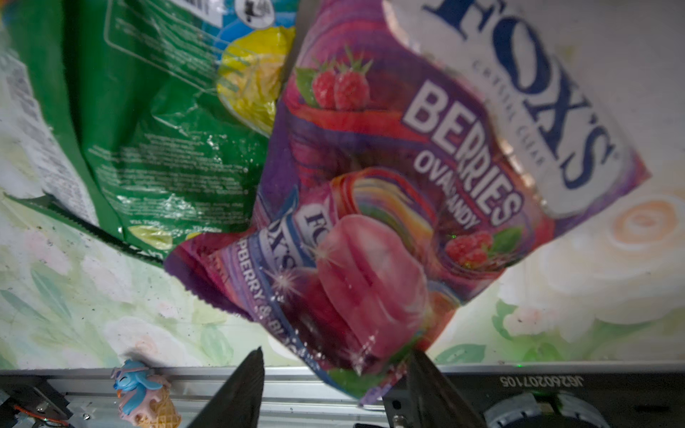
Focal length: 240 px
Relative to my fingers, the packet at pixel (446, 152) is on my right.
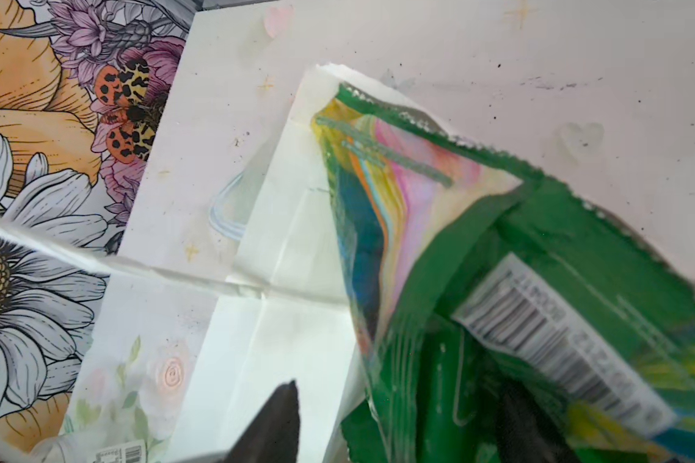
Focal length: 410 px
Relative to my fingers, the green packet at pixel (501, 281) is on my right.
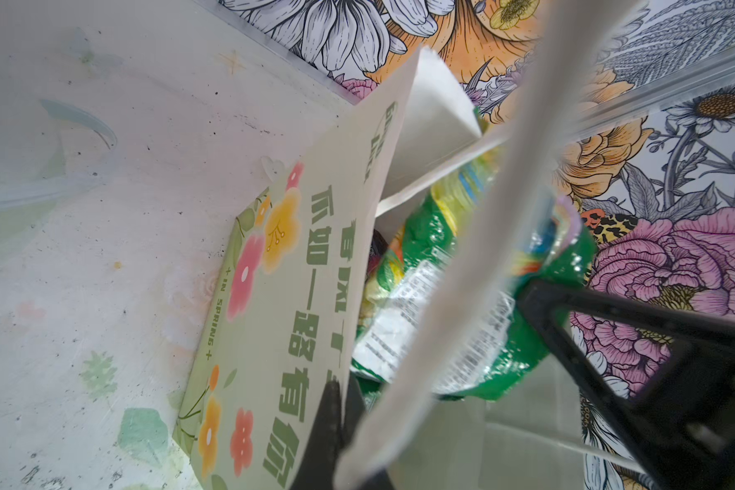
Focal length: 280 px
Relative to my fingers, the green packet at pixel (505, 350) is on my right.
